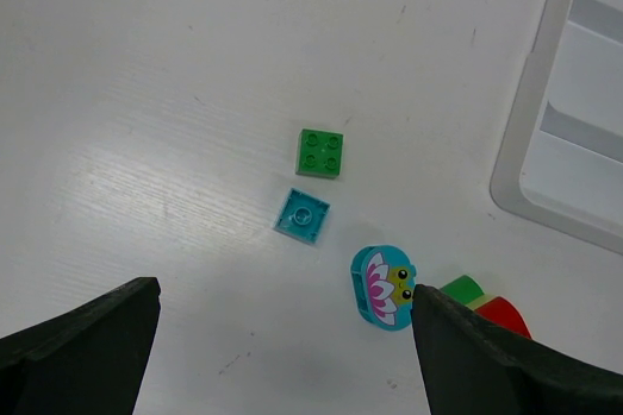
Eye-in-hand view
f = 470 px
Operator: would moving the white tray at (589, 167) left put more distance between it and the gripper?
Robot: No.
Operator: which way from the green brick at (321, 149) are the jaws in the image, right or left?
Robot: Left.
